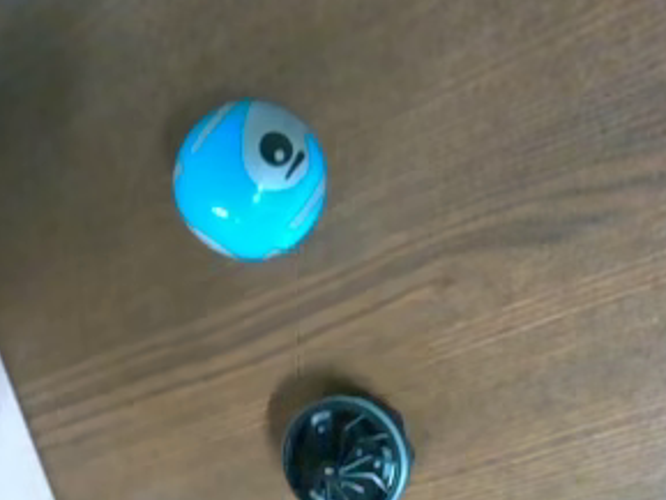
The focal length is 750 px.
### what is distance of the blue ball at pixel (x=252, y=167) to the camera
about 26.9 cm

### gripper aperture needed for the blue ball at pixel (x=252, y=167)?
about 5.7 cm

